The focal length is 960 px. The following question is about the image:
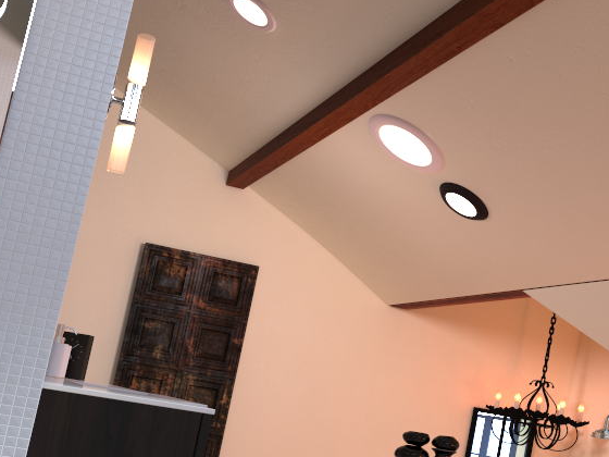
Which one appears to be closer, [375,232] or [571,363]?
[375,232]

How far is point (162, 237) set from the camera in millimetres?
5334

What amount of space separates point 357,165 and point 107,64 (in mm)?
2584

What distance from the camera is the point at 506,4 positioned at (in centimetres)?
268

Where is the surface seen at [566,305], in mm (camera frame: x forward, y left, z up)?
(4015, -1101, -322)

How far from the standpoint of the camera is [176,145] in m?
5.45

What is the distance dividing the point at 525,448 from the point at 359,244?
181 cm

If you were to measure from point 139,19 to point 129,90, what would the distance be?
2.22 m

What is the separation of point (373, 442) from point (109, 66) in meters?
4.11

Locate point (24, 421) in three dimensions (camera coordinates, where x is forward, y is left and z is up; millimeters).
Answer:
(1704, 498, -343)

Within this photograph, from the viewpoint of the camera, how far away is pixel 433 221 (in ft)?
14.2

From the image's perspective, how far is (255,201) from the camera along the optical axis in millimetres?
5534

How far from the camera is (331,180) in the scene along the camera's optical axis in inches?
185

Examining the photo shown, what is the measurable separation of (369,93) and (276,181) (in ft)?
5.51

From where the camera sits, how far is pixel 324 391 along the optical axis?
5.51m

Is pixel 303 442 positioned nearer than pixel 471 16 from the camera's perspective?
No

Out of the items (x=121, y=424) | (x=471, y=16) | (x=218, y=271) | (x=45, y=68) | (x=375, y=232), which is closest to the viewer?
(x=45, y=68)

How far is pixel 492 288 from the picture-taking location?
14.7ft

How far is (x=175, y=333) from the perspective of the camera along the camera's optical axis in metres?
5.23

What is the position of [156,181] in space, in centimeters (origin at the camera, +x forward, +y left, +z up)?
(537, 81, 26)

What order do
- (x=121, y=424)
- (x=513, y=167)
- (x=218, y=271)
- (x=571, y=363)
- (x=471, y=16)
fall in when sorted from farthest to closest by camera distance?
(x=571, y=363)
(x=218, y=271)
(x=513, y=167)
(x=471, y=16)
(x=121, y=424)

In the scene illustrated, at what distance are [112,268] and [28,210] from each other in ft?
11.6

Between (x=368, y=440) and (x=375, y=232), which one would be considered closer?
(x=375, y=232)
